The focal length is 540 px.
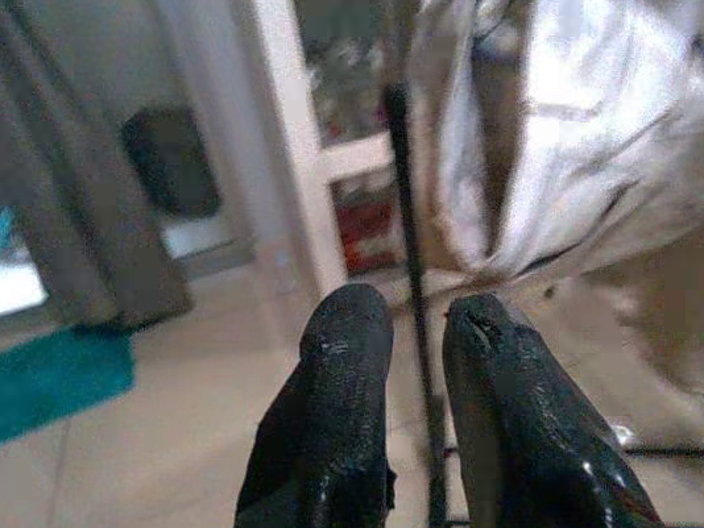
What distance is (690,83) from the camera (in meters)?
0.379

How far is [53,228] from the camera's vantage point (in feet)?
3.571

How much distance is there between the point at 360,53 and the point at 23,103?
24.30 inches

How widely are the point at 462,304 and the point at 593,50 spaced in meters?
0.377

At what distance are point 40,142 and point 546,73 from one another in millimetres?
964

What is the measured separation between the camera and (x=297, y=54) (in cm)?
89.2

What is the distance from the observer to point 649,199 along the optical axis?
0.427 m

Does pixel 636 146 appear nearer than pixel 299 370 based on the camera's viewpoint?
No

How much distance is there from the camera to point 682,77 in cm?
37.9

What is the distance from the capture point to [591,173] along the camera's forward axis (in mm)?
400

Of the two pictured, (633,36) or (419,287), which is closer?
(633,36)

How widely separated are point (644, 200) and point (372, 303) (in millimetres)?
412

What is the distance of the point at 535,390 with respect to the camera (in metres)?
0.065

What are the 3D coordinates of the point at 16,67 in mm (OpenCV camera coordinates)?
(-585, -343, 967)

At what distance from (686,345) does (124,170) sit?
1.031 meters

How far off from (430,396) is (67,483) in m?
0.719

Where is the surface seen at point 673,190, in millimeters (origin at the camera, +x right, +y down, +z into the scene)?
(259, -59, 424)

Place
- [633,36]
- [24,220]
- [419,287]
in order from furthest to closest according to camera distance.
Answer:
[24,220]
[419,287]
[633,36]

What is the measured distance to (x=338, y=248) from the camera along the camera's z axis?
109.4 cm

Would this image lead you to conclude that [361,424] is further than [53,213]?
No

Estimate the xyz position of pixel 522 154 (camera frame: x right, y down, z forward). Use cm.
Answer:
(12.6, -8.0, 39.3)

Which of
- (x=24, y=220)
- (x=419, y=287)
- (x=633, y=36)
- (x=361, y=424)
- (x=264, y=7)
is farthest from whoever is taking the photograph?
(x=24, y=220)

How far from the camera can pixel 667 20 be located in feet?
1.708
